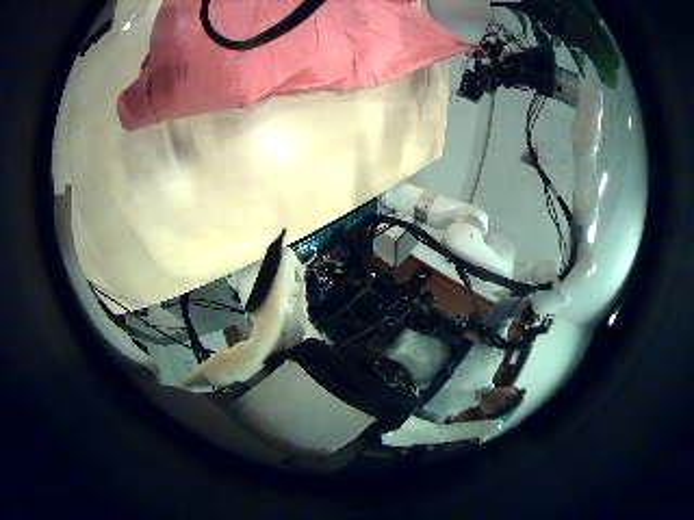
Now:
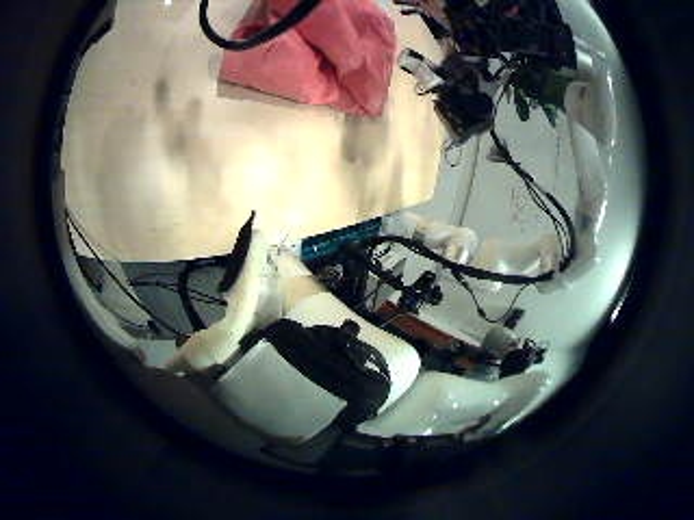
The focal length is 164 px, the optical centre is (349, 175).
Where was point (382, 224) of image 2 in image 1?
[381, 200]
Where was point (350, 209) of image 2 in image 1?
[324, 208]
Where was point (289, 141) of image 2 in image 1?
[208, 173]
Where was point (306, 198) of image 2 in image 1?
[259, 219]
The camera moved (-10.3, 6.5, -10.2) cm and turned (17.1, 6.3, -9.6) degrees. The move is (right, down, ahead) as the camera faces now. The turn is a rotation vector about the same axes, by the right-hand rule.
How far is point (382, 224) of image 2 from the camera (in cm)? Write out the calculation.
Match in image 1: (381, 200)
Lens distortion: small
With the camera's turn undone = (381, 200) rotated by (-17.1, -6.3, 9.6) degrees = (355, 257)
Shift in y = 257 − 224 = 33 px
Pixels from centre = 257 − 175 = 82 px
Depth = (focal length × move down − pixels from centre × move ahead) / shift = (164 × 6.5 − 82 × (-10.2)) / 33 = (1066 − (-836.4)) / 33 = 1902.4 / 33 = 57.6 cm
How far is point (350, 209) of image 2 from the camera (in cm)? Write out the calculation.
Match in image 1: (324, 208)
Lens distortion: small
With the camera's turn undone = (324, 208) rotated by (-17.1, -6.3, 9.6) degrees = (291, 258)
Shift in x = 291 − 350 = -59 px
Pixels from centre = 291 − 349 = -58 px
Depth = (focal length × move right − pixels from centre × move ahead) / shift = (164 × (-10.3) − (-58) × (-10.2)) / (-59) = (-1689.2 − 591.6) / (-59) = -2280.8 / (-59) = 38.7 cm
